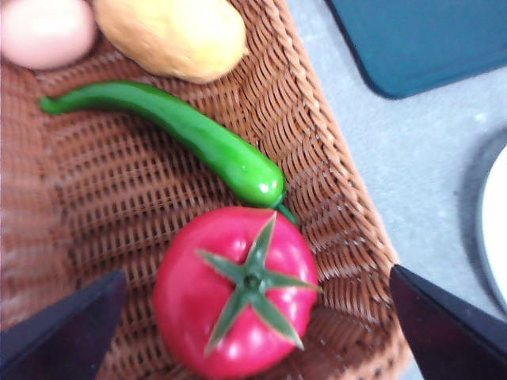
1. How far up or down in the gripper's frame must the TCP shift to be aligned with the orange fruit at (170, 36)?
Up 8.1 centimeters.
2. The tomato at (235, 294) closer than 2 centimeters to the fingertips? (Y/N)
N.
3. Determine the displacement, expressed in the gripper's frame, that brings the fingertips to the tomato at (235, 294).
Left 1.1 centimeters / down 2.4 centimeters / forward 2.3 centimeters.
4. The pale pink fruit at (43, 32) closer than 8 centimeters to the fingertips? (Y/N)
N.
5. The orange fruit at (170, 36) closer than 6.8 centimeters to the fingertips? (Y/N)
N.
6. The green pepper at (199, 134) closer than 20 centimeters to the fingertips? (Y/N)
Y.
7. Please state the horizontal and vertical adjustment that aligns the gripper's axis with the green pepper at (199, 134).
Left 3.7 centimeters / up 2.7 centimeters.
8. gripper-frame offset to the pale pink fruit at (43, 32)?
Left 12.8 centimeters / up 8.4 centimeters / forward 12.6 centimeters.
